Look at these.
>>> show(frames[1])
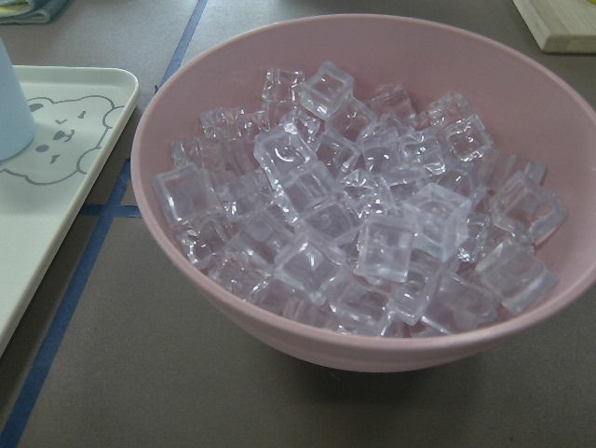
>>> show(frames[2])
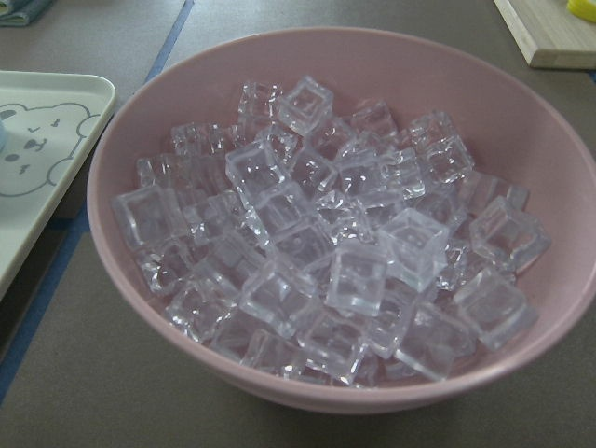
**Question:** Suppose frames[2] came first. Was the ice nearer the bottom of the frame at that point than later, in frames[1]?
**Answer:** Yes.

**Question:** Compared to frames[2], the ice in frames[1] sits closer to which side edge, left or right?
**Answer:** Left.

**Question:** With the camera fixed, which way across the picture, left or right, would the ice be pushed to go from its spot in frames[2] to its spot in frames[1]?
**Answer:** Left.

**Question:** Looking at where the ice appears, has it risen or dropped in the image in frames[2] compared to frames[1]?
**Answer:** Dropped.

